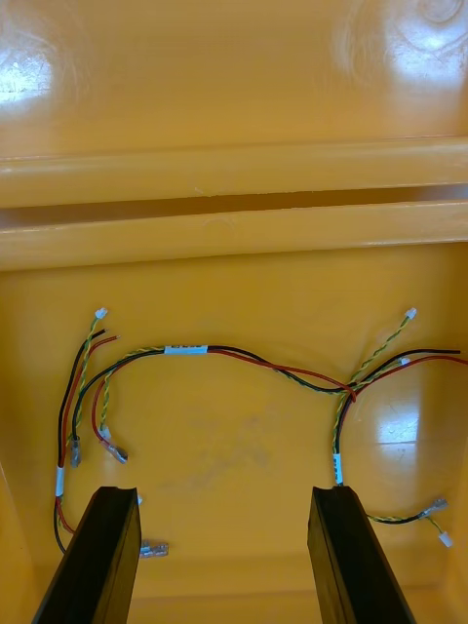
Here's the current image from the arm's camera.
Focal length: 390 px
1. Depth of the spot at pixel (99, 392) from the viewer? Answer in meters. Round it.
0.22 m.
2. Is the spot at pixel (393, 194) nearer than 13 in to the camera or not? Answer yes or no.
Yes.
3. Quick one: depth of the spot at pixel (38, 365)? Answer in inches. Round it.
9 in.
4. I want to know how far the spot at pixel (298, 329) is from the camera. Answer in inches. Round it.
8 in.
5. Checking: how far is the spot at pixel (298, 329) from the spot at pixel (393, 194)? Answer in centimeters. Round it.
10 cm.
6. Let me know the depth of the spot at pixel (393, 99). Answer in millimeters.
178 mm.
